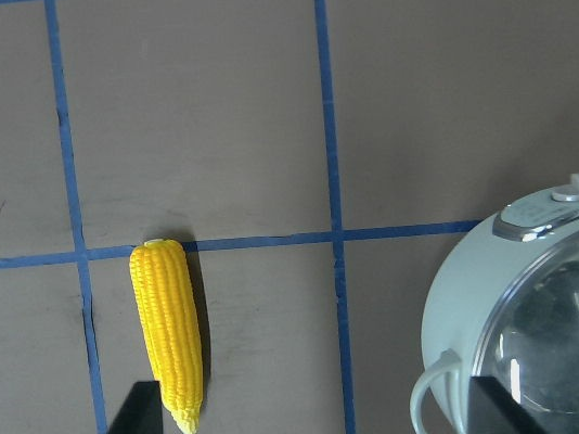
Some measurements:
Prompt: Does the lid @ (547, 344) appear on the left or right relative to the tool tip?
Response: Right

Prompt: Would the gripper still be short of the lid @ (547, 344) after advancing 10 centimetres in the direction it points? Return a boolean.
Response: True

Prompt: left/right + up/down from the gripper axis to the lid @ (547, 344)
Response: 21.2 centimetres right, then 7.8 centimetres down

